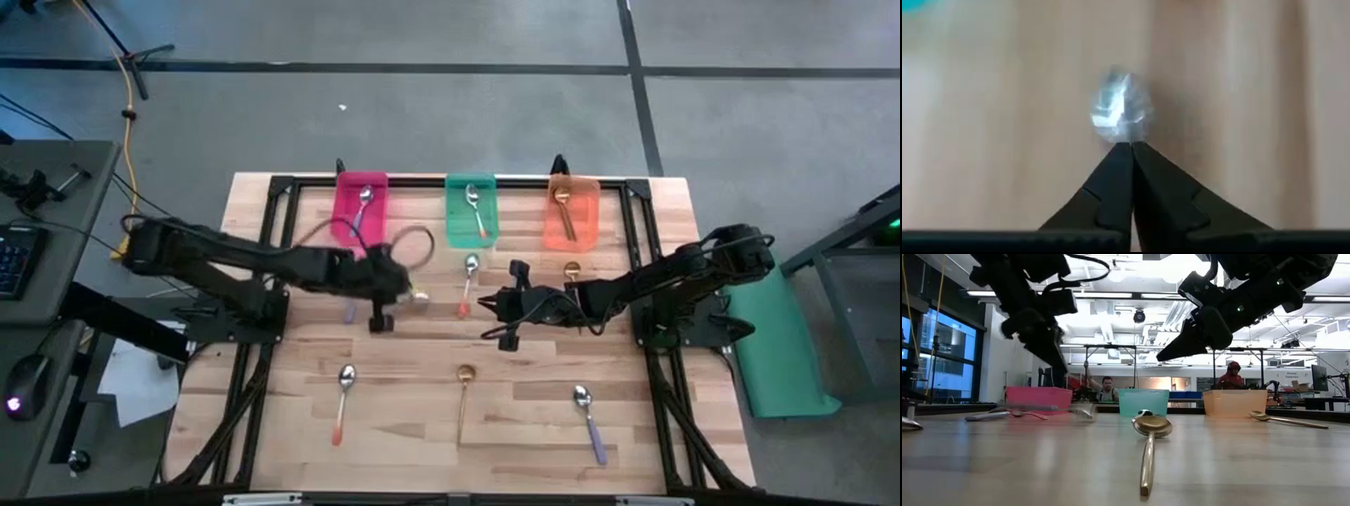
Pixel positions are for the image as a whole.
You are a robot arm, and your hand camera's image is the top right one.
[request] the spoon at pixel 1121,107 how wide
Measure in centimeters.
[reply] 3.3 centimeters
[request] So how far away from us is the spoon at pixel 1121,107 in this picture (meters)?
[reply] 0.190 meters
